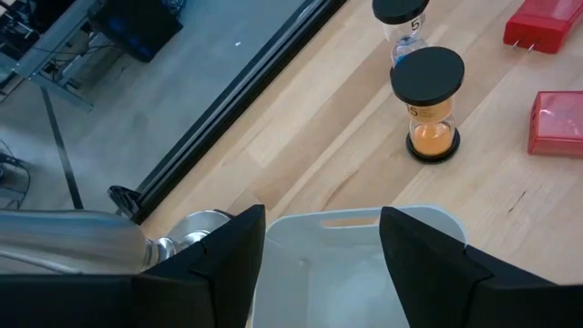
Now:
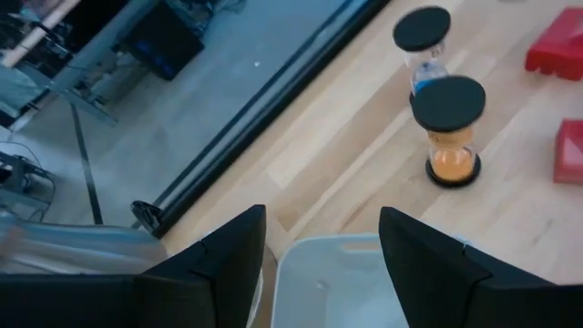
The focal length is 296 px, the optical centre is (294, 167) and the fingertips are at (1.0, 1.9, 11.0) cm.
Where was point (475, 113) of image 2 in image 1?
[455, 85]
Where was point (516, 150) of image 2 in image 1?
[494, 123]
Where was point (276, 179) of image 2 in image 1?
[257, 158]
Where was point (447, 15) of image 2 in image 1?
out of view
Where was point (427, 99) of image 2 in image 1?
[407, 71]
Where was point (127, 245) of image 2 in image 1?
[108, 232]
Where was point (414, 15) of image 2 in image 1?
out of view
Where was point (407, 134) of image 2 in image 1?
[388, 110]
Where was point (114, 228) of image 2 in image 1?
[96, 213]
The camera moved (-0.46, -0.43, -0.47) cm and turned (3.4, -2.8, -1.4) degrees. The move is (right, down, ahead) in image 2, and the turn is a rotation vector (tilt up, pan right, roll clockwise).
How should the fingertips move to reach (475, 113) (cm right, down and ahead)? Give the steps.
Same point in image 1: (455, 85)
Lens distortion: small
Corrected for the turn = (455, 85) rotated by (-3.4, 2.8, 1.4) degrees = (474, 106)
Shift in y = 106 - 113 = -7 px, too small to triangulate
Depth by eye ≈ 19.1 cm
Right of the camera ≈ 11.9 cm
Down from the camera ≈ -3.5 cm
From the fingertips = (right, down, depth) - fingertips = (11.9, -3.5, 19.1) - (1.0, 1.9, 11.0) = (10.9, -5.4, 8.1) cm
If I closed now, would that point be between the fingertips? no
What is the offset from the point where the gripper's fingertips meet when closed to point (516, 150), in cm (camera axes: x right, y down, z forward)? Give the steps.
Same point in image 1: (494, 123)
Lens distortion: small
Corrected for the turn = (494, 123) rotated by (-3.4, 2.8, 1.4) degrees = (515, 145)
Shift in y = 145 - 150 = -5 px, too small to triangulate
Depth by eye ≈ 25.9 cm
Right of the camera ≈ 19.8 cm
Down from the camera ≈ -1.4 cm
From the fingertips = (right, down, depth) - fingertips = (19.8, -1.4, 25.9) - (1.0, 1.9, 11.0) = (18.8, -3.3, 14.9) cm
If I closed now, would that point be between the fingertips? no
